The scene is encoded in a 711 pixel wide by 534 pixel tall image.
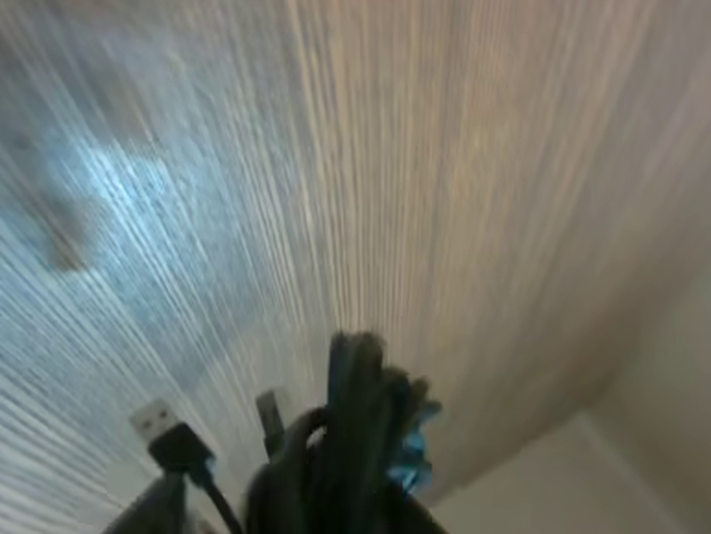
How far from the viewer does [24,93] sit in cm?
12.9

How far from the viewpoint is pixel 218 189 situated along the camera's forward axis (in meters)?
0.18

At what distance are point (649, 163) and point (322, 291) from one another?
215mm

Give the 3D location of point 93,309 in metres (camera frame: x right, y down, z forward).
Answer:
(-0.088, 0.014, 0.191)

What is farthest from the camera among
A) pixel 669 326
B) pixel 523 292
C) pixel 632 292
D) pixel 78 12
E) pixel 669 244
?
pixel 669 326

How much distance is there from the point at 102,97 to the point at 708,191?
44.1 cm

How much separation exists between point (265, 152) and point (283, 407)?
187 millimetres

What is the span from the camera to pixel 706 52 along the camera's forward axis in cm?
30.2

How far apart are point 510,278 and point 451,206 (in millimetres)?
118

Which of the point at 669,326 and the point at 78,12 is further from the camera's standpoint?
the point at 669,326

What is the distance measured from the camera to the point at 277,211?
8.23 inches

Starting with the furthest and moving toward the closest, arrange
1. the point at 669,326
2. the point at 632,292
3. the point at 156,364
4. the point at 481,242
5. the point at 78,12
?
the point at 669,326 → the point at 632,292 → the point at 481,242 → the point at 156,364 → the point at 78,12

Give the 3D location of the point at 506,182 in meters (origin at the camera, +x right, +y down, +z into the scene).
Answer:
(0.068, -0.038, 0.285)

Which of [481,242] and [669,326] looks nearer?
[481,242]

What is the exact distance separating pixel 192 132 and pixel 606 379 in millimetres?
783

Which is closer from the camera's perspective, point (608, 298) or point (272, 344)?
point (272, 344)

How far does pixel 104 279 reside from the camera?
7.26 inches

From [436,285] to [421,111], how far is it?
130mm

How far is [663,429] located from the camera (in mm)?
797

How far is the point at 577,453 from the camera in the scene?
3.007 ft

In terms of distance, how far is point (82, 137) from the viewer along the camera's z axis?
14.5 cm

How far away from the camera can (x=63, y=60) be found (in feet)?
0.42

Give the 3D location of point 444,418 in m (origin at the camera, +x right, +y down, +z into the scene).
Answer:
(0.077, 0.135, 0.537)
